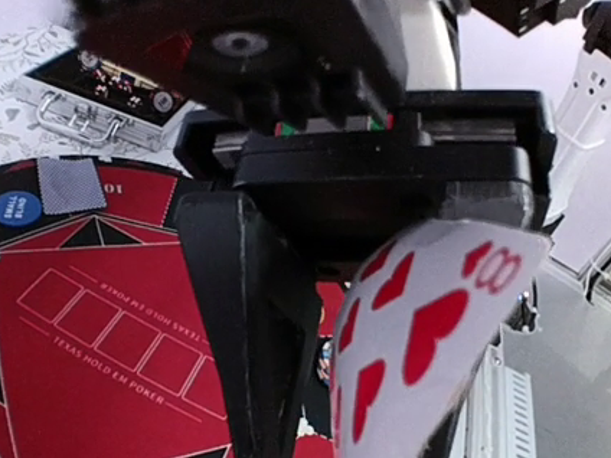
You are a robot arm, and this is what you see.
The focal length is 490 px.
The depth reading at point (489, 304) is 6.8 centimetres.
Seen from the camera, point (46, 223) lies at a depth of 40.2 centimetres.
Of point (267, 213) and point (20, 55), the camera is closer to point (267, 213).
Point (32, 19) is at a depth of 69.3 centimetres.
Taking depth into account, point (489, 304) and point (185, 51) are 5.8 centimetres apart.
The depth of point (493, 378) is 47.8 centimetres.
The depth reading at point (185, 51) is 6.9 centimetres.
